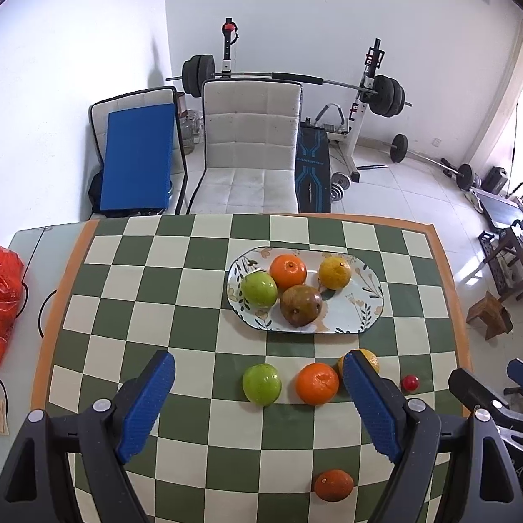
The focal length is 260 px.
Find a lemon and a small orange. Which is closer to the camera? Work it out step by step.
Lemon: at (335, 271), depth ≈ 40.4 cm
Small orange: at (316, 384), depth ≈ 32.5 cm
Depths: 32.5 < 40.4
Answer: small orange
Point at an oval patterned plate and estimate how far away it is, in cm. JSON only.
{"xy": [351, 309], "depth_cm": 42.6}
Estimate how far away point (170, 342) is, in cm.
39.3
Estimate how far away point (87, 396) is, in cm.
33.3
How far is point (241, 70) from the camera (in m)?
1.439
